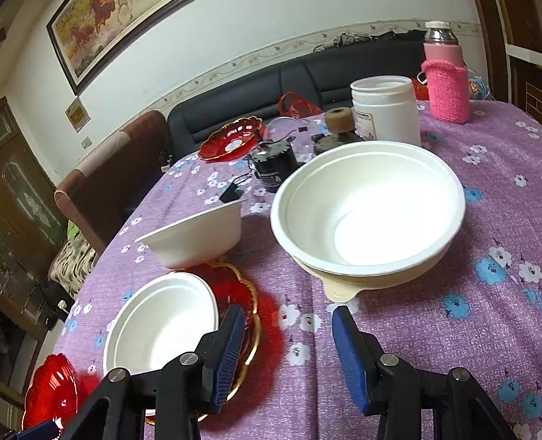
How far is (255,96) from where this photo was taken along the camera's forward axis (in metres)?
1.28

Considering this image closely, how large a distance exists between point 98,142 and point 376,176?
2606 millimetres

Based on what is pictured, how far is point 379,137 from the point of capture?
0.917 feet

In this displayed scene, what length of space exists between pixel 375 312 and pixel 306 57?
1.44 metres

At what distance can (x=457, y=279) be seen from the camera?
0.15 metres

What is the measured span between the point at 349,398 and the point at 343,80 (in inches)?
53.45

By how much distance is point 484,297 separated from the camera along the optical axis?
13.0 centimetres

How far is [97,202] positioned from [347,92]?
1.46 meters

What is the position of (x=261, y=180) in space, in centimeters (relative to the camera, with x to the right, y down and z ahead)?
(-1.3, -5.7, 35.0)

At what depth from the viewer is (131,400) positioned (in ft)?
0.18

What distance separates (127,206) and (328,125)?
1.37 m

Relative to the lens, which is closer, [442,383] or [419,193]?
[442,383]

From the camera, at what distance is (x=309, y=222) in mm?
222

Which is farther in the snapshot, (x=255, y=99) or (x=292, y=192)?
(x=255, y=99)

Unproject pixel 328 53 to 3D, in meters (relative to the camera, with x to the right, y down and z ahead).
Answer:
(0.298, -0.935, 1.128)

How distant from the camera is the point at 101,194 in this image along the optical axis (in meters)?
1.16

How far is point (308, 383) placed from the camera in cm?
14.4

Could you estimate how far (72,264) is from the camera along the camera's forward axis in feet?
5.06

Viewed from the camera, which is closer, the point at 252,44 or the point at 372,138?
the point at 372,138

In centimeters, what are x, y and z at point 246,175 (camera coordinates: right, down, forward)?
(-4.2, -7.6, 41.9)

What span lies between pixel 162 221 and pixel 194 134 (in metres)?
1.23

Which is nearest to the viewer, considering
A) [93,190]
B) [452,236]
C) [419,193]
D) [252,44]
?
[452,236]

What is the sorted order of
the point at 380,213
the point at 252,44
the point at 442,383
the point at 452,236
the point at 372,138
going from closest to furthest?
the point at 442,383, the point at 452,236, the point at 380,213, the point at 372,138, the point at 252,44
